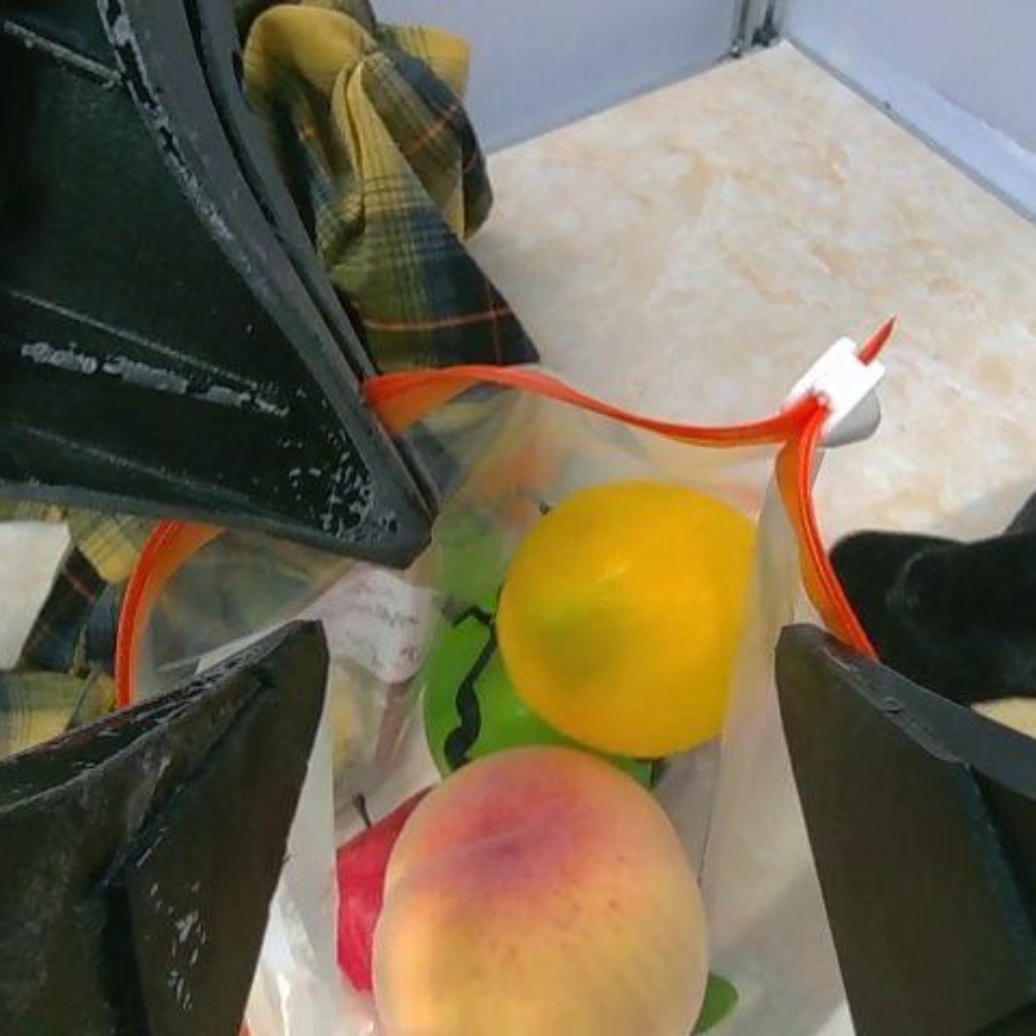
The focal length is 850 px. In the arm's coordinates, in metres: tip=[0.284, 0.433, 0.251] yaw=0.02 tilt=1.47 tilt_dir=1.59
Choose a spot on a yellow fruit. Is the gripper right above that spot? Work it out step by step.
Yellow fruit: pixel (624, 594)
Going straight down, the gripper lands at: (553, 748)
Offset right in the picture ~ 0.015 m
Offset up in the picture ~ 0.024 m
Picture right, in the arm's axes = (cos(yaw), sin(yaw)) = (cos(0.02), sin(0.02)) = (1.000, 0.020)
Picture up, in the arm's axes = (-sin(yaw), cos(yaw)) = (-0.020, 1.000)
Move = offset right * picture right + offset up * picture up = 0.015 * (1.000, 0.020) + 0.024 * (-0.020, 1.000) = (0.015, 0.024) m
New position = tip + move = (0.284, 0.433) + (0.015, 0.024) = (0.299, 0.457) m
Distance to move = sqrt(0.015**2 + 0.024**2) = 0.028 m
Lined up (within 0.02 m)? 0.028 >= 0.02, so no
